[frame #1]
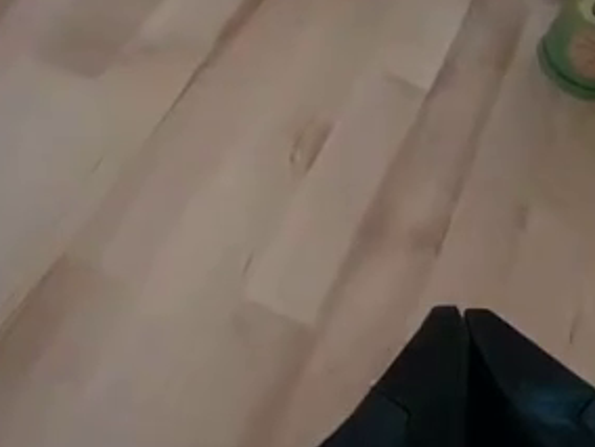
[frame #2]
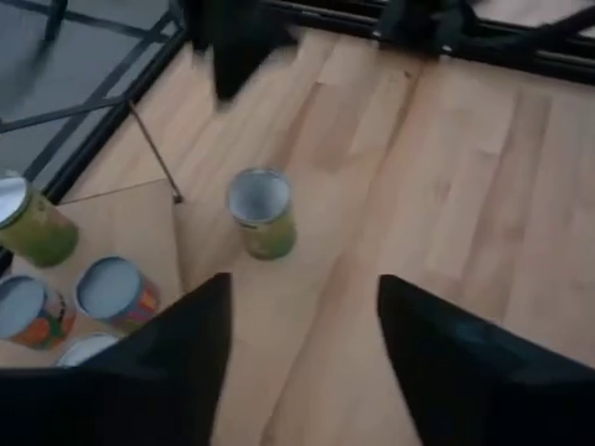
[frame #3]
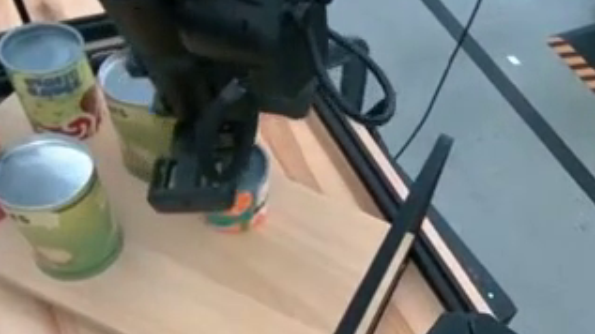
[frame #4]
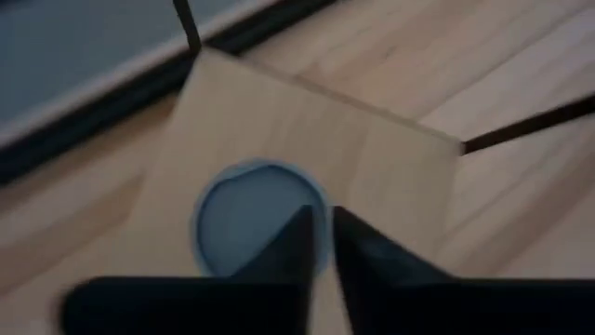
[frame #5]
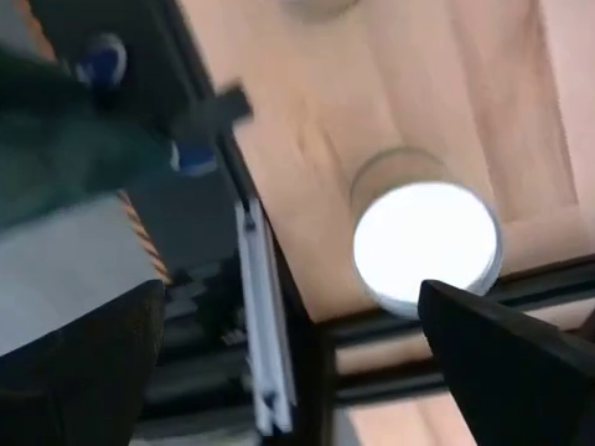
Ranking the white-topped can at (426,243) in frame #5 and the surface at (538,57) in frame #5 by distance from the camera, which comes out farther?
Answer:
surface at (538,57) in frame #5
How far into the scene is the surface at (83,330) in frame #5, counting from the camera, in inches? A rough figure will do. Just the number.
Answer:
3
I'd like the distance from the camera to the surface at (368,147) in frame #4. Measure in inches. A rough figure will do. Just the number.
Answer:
8
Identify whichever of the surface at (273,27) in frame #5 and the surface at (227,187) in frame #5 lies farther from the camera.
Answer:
surface at (227,187) in frame #5
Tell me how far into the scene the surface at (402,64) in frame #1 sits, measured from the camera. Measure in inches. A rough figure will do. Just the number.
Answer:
19
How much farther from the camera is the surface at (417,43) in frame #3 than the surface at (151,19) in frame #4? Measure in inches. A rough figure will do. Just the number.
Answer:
77
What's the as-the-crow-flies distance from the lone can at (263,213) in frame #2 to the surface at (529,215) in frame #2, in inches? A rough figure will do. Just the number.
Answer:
13
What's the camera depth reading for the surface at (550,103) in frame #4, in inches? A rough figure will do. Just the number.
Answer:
11
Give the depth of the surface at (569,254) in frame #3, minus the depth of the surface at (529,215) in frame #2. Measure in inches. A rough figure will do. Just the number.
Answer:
44
